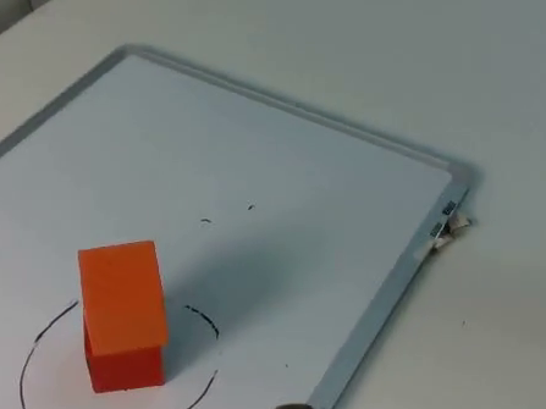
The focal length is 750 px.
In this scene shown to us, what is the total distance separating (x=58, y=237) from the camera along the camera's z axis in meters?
0.618

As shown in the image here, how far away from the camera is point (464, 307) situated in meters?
0.585

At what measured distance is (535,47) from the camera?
840 millimetres

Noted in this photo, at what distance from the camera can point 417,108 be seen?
76.1cm

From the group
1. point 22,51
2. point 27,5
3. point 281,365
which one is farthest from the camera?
point 27,5

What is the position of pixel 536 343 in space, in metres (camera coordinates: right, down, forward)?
(0.193, 0.103, 0.562)

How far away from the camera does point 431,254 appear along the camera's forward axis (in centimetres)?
62.2

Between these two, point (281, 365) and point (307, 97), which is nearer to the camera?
point (281, 365)

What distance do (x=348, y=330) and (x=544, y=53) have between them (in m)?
0.439

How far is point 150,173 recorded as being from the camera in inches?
26.63

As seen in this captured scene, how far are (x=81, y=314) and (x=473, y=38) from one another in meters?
0.535

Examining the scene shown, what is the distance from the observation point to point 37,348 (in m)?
0.537

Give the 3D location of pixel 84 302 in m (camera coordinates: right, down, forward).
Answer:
(-0.114, 0.059, 0.446)

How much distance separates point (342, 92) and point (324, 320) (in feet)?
0.971

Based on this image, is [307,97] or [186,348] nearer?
[186,348]

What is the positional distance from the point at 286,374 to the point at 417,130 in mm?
310

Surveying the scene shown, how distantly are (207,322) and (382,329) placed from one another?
5.23 inches

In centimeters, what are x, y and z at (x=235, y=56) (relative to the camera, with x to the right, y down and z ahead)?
(-4.1, -16.0, 82.1)

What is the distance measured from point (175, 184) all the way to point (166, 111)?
108mm

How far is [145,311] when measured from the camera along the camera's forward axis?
0.455 meters

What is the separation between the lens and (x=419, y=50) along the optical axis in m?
0.833

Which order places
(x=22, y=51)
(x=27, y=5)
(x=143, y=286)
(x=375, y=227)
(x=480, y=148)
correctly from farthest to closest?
(x=27, y=5), (x=22, y=51), (x=480, y=148), (x=375, y=227), (x=143, y=286)

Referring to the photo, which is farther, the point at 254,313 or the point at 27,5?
the point at 27,5
